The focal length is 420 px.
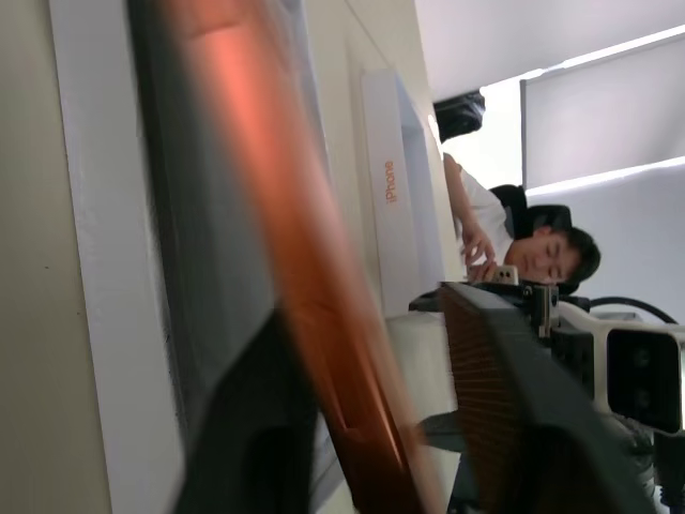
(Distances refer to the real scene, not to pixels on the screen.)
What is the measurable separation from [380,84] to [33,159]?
0.271m

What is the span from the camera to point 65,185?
0.085m

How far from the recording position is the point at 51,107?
8.5cm

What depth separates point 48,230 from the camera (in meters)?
0.082

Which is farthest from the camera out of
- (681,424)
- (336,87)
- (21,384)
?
(336,87)

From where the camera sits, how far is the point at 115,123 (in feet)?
0.307

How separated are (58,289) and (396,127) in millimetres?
260

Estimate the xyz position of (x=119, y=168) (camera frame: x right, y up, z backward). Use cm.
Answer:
(-4.9, 2.0, -9.3)

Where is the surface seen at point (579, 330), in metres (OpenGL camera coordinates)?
(0.130, -0.039, -0.229)

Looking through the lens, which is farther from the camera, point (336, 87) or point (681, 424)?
point (336, 87)

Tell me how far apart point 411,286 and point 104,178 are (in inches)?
8.94

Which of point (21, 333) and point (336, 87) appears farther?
point (336, 87)

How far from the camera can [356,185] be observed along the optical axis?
26.6cm

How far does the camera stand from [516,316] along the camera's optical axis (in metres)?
0.079

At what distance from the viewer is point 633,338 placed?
0.661ft

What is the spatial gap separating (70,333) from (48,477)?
1.02 inches

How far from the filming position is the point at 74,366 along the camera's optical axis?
8.3cm

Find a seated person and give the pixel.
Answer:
(524, 247)
